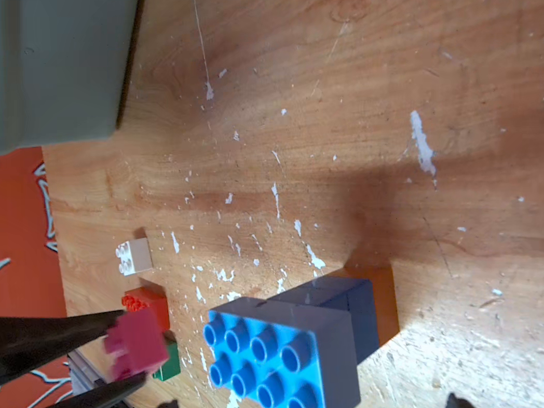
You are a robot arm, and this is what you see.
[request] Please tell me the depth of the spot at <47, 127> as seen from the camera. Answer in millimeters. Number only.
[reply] 356
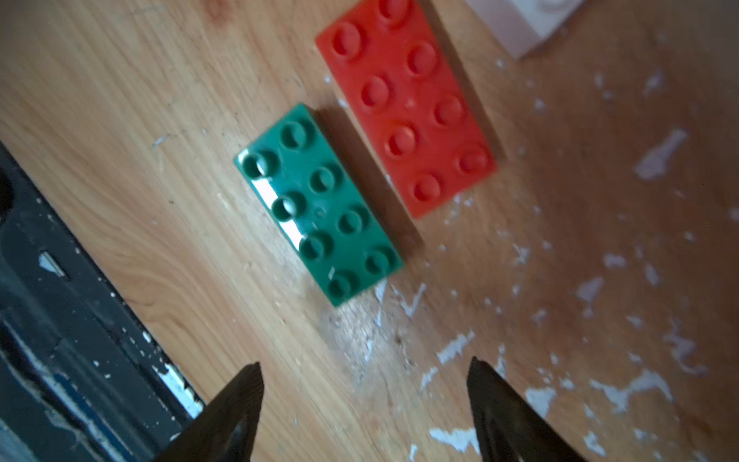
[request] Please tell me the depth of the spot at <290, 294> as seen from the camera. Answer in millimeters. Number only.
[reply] 126
